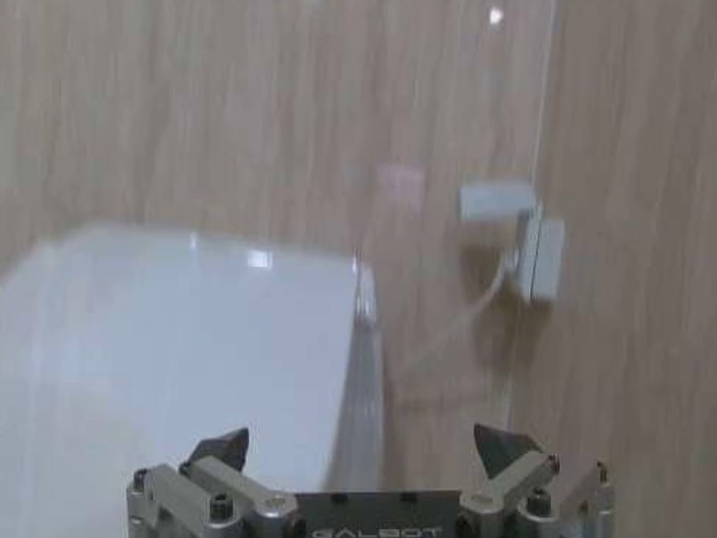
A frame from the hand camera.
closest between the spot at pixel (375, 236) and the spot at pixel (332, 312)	the spot at pixel (332, 312)
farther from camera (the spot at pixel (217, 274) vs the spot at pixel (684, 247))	the spot at pixel (217, 274)
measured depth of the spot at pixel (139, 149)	0.82 m
